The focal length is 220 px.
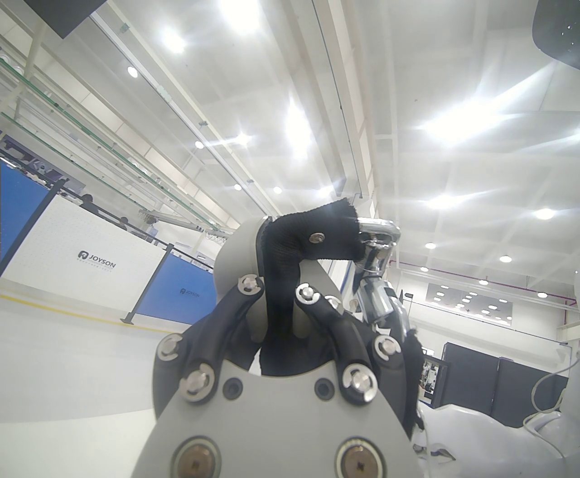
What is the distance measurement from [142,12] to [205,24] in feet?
4.26

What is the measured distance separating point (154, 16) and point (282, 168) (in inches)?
194.39

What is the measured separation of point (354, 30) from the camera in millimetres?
4609

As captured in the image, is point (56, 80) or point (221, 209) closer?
point (56, 80)

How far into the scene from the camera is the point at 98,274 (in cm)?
245.6

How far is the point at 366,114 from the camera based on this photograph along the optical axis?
6.26 m

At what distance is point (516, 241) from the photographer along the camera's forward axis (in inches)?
277.09

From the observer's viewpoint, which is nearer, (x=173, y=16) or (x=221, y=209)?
(x=173, y=16)

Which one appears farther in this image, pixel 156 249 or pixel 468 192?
pixel 468 192

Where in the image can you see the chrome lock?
(376, 267)

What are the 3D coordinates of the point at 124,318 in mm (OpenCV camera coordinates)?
(-2094, 1063, 2798)

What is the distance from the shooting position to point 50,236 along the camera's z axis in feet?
6.77

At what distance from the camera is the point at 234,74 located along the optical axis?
534.9 cm

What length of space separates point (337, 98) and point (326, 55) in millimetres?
1083

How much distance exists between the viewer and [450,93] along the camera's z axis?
5.23m

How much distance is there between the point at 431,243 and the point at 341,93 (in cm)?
777.0

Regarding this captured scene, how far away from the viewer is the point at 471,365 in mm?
3260

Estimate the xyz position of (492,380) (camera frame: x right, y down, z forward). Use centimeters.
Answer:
(324.3, 218.6, 302.8)
